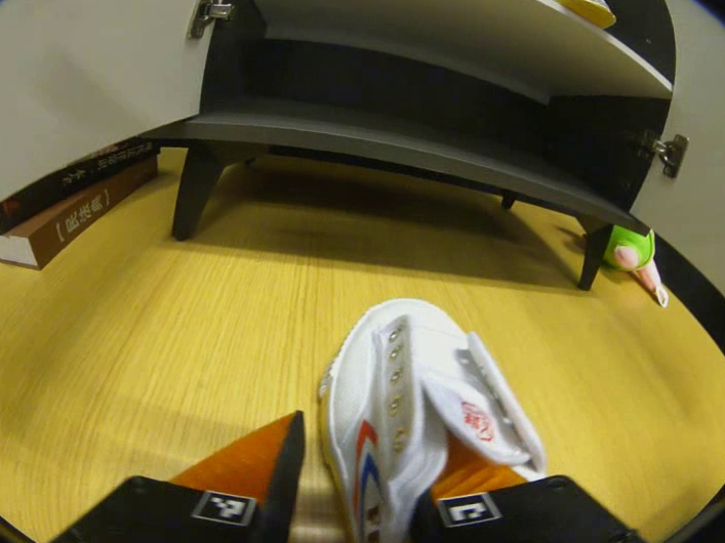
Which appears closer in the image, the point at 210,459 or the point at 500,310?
the point at 210,459

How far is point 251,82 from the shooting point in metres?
0.366

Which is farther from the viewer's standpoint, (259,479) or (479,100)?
(479,100)

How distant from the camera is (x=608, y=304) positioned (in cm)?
32.7

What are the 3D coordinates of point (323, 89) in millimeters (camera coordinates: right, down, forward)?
(-53, -287, 388)

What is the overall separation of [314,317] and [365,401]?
0.311 feet

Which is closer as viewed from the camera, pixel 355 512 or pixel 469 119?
pixel 355 512

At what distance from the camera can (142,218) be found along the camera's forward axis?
0.285 metres

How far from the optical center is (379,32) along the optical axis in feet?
1.050

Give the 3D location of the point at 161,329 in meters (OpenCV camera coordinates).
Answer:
(-0.135, 0.044, 0.188)

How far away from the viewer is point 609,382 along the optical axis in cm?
21.7

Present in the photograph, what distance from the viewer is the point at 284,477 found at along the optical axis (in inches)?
3.53

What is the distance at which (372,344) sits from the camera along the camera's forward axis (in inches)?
7.14

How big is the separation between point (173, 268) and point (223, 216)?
10.2 cm

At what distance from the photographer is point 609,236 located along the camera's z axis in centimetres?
28.4

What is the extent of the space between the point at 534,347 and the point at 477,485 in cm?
19.4

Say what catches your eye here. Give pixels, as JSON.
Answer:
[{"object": "white shoe", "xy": [413, 417]}]

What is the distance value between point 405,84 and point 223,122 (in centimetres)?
31.3
